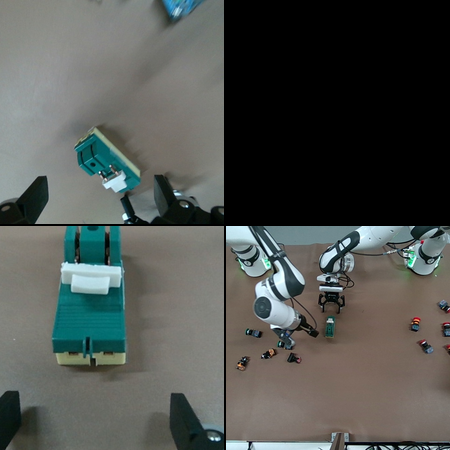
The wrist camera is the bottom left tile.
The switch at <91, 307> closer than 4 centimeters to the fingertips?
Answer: nope
